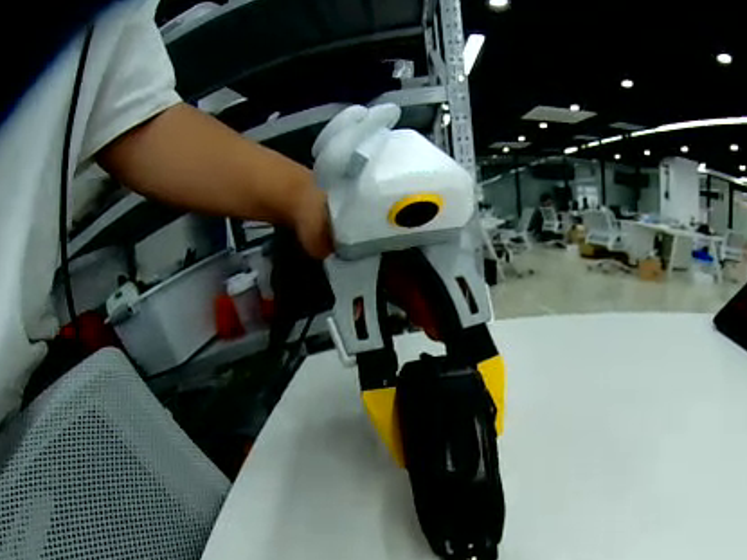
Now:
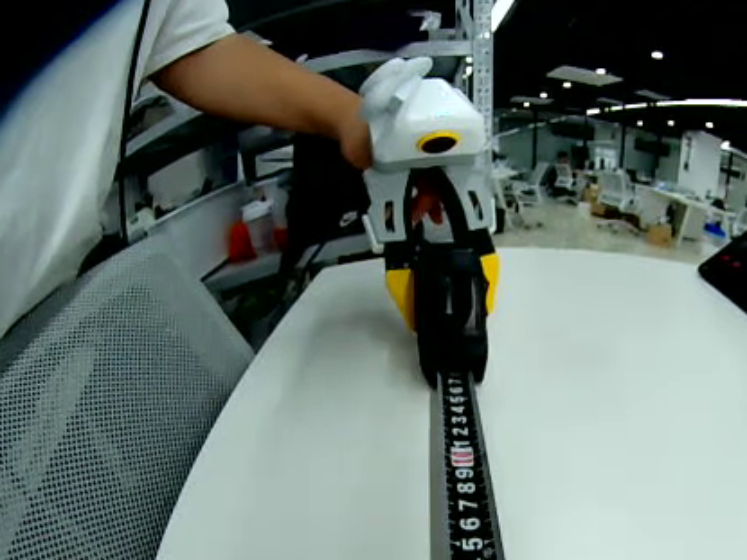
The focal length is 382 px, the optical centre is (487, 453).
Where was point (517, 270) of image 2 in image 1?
[520, 350]
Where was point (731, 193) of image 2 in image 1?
[713, 216]
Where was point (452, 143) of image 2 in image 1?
[432, 210]
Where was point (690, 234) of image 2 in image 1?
[679, 264]
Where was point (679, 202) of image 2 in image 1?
[665, 233]
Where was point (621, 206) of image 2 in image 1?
[609, 244]
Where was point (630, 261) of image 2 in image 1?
[639, 319]
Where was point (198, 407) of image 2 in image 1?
[176, 549]
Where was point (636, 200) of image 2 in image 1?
[623, 237]
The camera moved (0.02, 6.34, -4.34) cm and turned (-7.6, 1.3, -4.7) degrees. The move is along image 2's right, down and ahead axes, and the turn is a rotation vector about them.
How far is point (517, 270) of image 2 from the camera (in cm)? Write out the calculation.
In image 1: (520, 350)
Lens distortion: too large to triangulate
Depth by eye: about 43.7 cm
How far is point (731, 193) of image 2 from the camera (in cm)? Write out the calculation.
In image 1: (713, 216)
Lens distortion: too large to triangulate
Depth by eye: about 359.6 cm
